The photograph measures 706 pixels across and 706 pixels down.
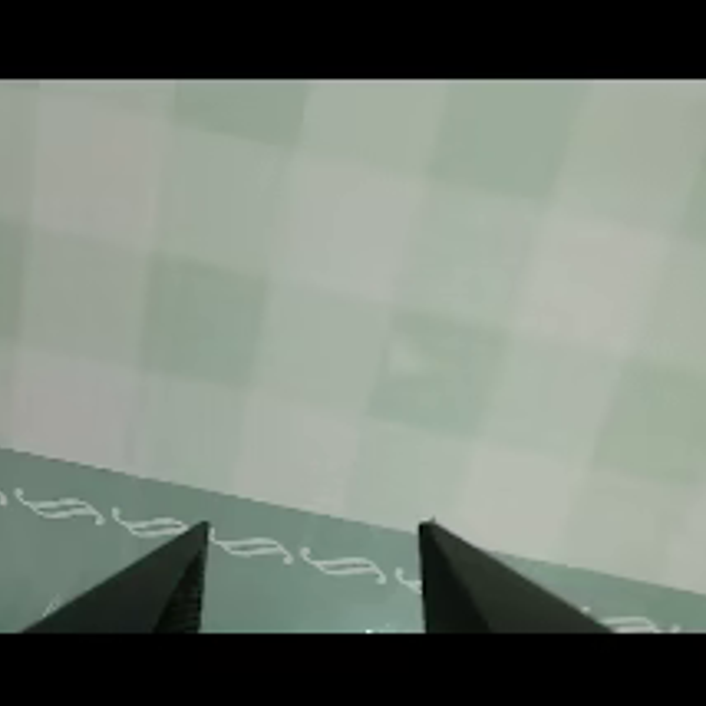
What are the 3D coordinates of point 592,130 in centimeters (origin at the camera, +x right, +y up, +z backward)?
(7.4, 6.9, -24.6)

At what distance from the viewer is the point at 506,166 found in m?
0.249

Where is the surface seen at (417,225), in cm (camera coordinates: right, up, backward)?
(2.1, 4.2, -25.3)

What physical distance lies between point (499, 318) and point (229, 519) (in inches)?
4.83

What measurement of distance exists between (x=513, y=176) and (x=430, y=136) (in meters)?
0.029

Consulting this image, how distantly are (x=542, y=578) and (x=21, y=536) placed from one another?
0.199m

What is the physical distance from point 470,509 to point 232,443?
0.298 ft

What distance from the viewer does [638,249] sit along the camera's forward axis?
0.256 m

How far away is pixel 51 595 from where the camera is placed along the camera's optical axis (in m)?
0.285

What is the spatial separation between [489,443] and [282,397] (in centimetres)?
7.6

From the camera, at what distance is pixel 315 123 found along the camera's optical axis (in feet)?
0.800

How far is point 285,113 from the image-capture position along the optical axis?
9.56 inches

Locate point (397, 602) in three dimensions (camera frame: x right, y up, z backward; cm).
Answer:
(1.7, -9.6, -28.8)

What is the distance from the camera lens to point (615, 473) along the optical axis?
27.6 centimetres

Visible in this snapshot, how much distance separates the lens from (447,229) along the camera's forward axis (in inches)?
9.98

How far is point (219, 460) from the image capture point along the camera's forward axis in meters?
0.273

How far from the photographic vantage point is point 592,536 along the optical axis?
283 millimetres

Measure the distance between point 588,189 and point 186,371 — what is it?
0.482 feet
